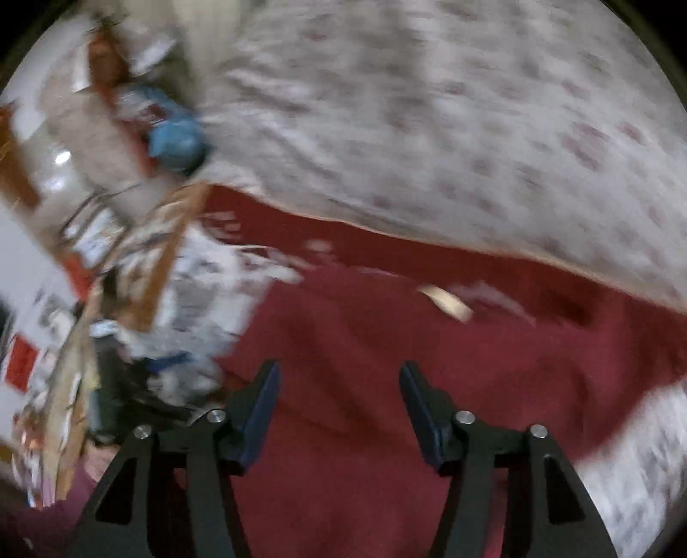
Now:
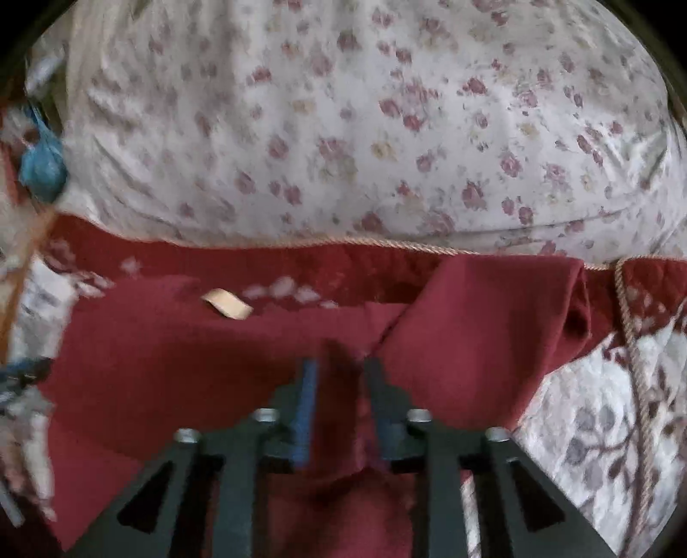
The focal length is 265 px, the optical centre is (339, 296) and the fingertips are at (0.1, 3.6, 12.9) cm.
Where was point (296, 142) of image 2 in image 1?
[496, 161]
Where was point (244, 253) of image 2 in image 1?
[447, 253]
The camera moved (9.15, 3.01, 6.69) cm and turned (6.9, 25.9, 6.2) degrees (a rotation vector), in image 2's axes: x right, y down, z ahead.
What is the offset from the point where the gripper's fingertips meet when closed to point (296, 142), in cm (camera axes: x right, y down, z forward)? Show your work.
Same point in image 1: (496, 161)
Lens distortion: too large to triangulate
Estimated depth ≈ 25.6 cm
Right of the camera ≈ -4.8 cm
Down from the camera ≈ -17.1 cm
Offset = (right, down, depth) - fingertips = (-4.8, -17.1, 25.6) - (0.1, 3.6, 12.9) = (-4.9, -20.7, 12.7) cm
Would the fingertips close on that exact spot? no
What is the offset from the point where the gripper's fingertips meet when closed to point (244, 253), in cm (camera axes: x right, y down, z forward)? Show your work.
Same point in image 1: (447, 253)
Lens distortion: too large to triangulate
Estimated depth ≈ 31.1 cm
Right of the camera ≈ -11.7 cm
Down from the camera ≈ -5.3 cm
Offset = (right, down, depth) - fingertips = (-11.7, -5.3, 31.1) - (0.1, 3.6, 12.9) = (-11.8, -8.9, 18.2) cm
Would the fingertips close on that exact spot? no
